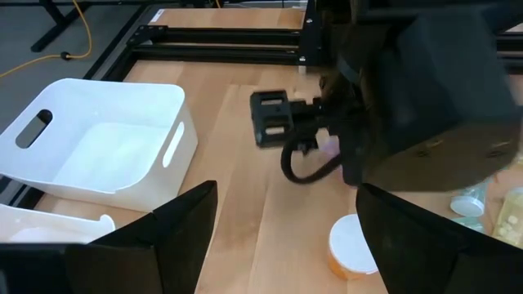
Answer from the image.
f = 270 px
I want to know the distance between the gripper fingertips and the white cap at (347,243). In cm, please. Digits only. 12.6
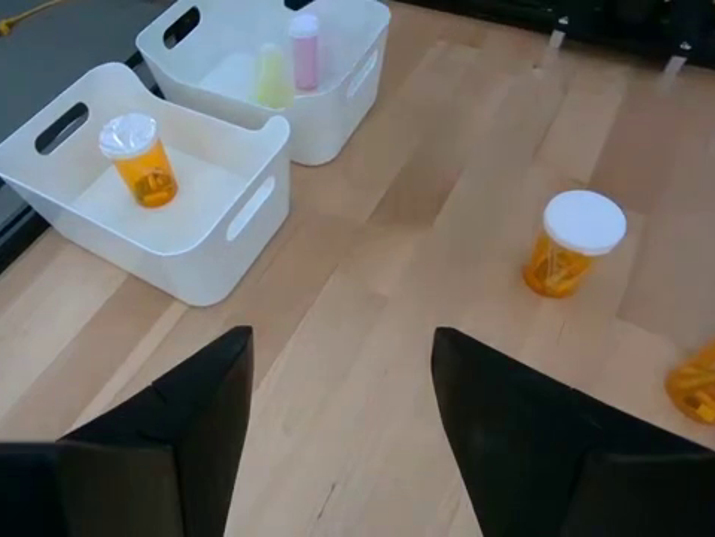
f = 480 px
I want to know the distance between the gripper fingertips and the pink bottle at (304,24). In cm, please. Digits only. 40.9
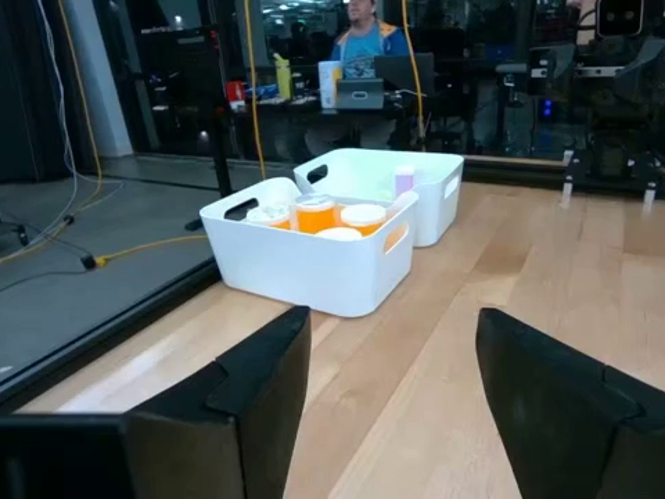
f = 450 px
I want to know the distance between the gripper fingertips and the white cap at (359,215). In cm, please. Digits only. 35.1
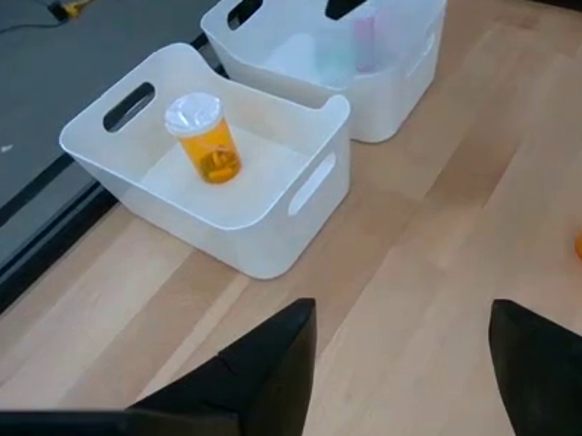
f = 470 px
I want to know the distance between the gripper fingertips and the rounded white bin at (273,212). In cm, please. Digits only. 20.6
